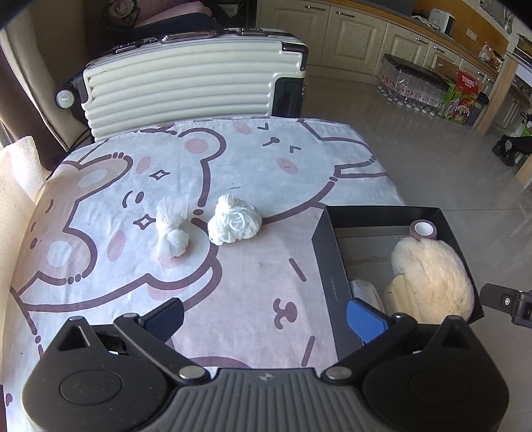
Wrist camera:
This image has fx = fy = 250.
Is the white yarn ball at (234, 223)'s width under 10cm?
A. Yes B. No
A.
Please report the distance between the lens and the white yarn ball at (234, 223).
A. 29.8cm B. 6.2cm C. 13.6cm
A.
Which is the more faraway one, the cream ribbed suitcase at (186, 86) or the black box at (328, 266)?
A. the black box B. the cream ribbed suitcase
B.
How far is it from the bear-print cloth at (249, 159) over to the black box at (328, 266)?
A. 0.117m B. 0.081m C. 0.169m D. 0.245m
D.
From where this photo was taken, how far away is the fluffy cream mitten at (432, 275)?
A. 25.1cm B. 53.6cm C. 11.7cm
A.
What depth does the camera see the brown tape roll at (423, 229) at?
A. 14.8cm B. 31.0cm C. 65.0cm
B.
